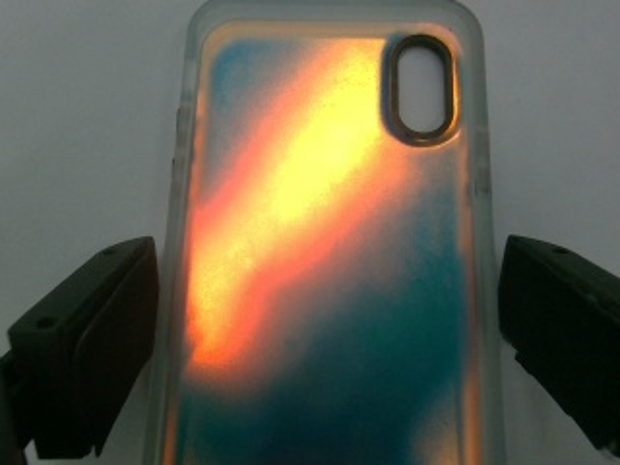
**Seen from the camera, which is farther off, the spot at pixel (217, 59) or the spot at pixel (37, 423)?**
spot at pixel (217, 59)

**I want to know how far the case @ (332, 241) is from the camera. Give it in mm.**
92

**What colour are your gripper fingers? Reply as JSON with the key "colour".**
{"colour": "black"}

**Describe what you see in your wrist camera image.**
A shiny, iridescent phone case with a translucent rim lies on a plain grey surface, with two black gripper fingers on either side of it.

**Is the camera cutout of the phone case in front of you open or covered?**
It is open, with the pale surface behind showing through.

